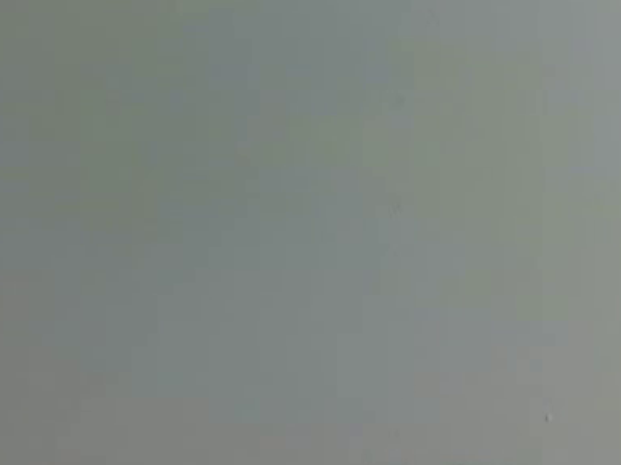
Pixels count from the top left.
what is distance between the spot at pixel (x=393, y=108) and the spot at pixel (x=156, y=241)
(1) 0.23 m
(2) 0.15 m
2
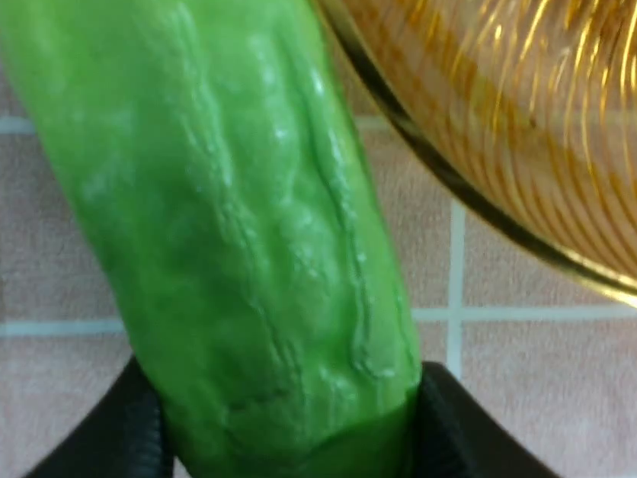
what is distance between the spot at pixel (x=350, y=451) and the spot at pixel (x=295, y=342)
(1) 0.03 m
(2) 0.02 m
2
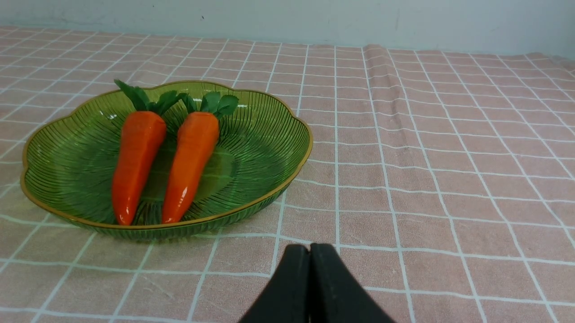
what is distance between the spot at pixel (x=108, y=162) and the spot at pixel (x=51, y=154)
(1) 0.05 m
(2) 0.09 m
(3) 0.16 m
1
